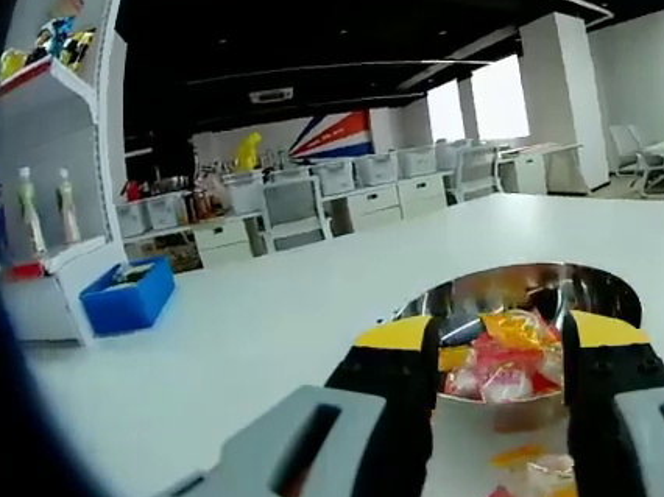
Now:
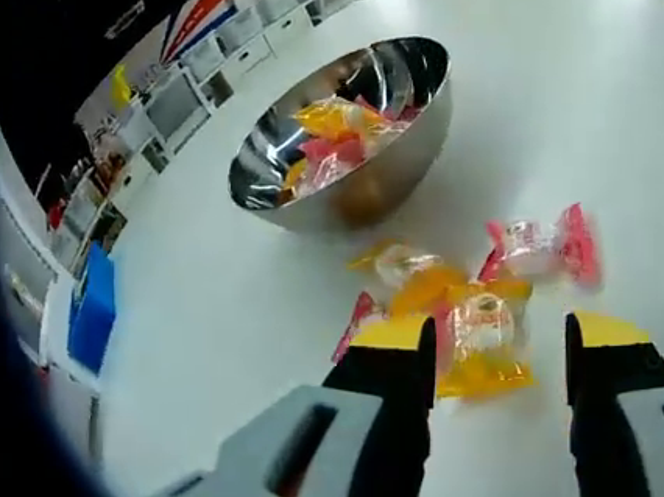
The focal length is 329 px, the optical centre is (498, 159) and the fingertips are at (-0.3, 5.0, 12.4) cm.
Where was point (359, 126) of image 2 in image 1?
[543, 343]
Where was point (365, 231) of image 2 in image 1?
[507, 433]
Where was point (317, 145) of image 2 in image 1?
[488, 346]
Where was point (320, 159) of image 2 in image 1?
[494, 362]
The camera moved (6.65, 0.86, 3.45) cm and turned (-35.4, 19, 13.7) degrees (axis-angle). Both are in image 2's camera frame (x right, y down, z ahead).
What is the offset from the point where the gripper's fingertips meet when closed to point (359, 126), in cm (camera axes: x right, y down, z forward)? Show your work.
Same point in image 1: (543, 343)
Lens distortion: too large to triangulate
Depth by eye ~ 21.9 cm
Right of the camera ~ -9.9 cm
Down from the camera ~ -2.3 cm
From the fingertips = (right, down, depth) - fingertips = (-9.9, -2.3, 21.9) - (-0.3, 5.0, 12.4) = (-9.6, -7.3, 9.5) cm
Would closing now pinch that exact spot? no
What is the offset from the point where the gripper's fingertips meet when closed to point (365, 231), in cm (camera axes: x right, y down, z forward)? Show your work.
Same point in image 1: (507, 433)
Lens distortion: too large to triangulate
Depth by eye ~ 24.2 cm
Right of the camera ~ -10.6 cm
Down from the camera ~ 5.7 cm
From the fingertips = (right, down, depth) - fingertips = (-10.6, 5.7, 24.2) - (-0.3, 5.0, 12.4) = (-10.3, 0.7, 11.8) cm
Would closing now pinch that exact spot? no
